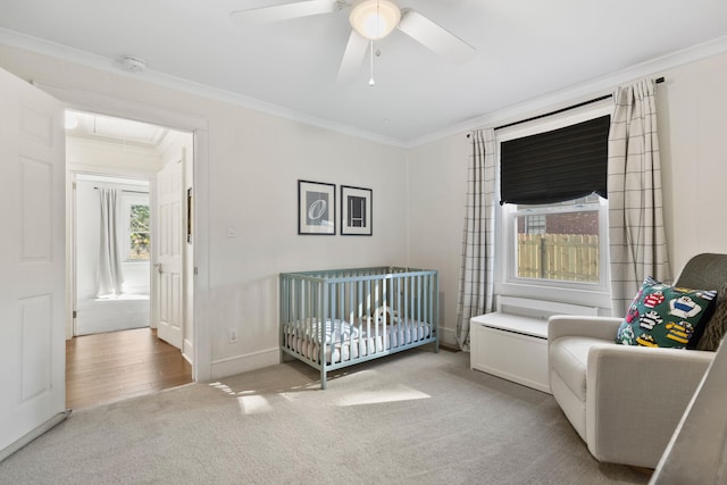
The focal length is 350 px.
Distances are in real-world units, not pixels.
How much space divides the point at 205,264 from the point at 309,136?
1.55m

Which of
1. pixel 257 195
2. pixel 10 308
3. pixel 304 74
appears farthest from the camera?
pixel 257 195

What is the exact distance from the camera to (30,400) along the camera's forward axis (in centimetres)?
196

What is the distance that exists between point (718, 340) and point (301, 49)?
9.02ft

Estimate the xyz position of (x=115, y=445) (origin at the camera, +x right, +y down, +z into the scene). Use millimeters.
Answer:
(-1351, 1107, 1882)

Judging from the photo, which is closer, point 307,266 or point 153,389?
point 153,389

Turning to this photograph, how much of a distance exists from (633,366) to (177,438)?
7.78 ft

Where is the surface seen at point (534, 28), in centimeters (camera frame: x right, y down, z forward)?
(100, -125, 203)

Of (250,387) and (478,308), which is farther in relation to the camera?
(478,308)

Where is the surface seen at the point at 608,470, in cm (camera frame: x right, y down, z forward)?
(118, 110, 167)

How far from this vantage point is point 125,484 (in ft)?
5.22

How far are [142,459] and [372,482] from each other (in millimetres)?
1182

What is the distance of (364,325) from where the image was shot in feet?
10.8

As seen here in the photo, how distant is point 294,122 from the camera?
3.29 m

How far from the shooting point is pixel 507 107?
125 inches

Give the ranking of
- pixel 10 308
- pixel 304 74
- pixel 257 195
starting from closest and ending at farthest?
pixel 10 308 < pixel 304 74 < pixel 257 195

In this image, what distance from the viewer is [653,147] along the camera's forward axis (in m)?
2.32

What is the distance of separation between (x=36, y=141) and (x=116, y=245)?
5799mm

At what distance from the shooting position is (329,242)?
3568 mm

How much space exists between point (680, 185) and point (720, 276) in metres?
0.74

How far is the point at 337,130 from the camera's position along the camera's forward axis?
142 inches

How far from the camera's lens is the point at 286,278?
3.10 metres

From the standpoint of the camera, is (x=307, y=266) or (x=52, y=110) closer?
(x=52, y=110)
